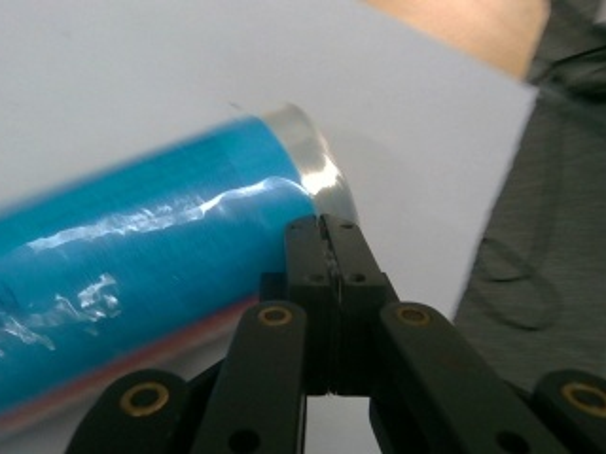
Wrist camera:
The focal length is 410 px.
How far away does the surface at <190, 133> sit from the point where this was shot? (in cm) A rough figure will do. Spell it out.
seventeen centimetres
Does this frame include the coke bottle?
no
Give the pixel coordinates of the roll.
<101, 275>
